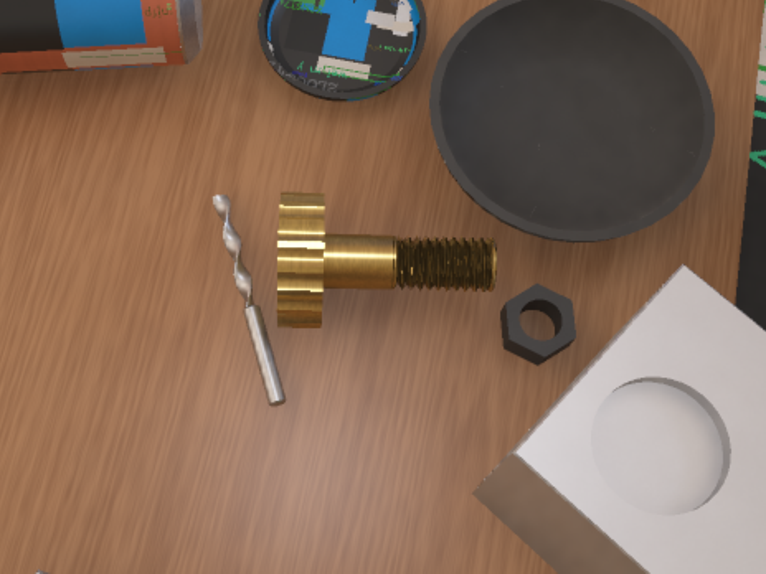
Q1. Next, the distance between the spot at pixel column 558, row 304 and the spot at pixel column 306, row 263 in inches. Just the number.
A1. 3.0

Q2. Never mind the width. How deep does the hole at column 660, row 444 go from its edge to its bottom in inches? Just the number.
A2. 0.2

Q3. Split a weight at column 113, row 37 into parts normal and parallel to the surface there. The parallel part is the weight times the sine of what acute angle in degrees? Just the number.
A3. 72

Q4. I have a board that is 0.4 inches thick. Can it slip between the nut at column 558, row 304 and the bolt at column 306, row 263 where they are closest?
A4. no

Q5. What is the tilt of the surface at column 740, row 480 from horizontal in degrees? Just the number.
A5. 0

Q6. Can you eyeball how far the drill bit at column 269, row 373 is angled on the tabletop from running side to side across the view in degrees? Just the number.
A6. 73

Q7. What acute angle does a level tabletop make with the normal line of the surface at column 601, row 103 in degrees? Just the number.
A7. 89

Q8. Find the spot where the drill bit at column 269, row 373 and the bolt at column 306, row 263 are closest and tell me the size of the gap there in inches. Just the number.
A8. 0.2

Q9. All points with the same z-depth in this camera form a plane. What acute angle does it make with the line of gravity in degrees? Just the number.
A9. 71

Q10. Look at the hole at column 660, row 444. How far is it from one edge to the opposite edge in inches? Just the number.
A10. 1.2

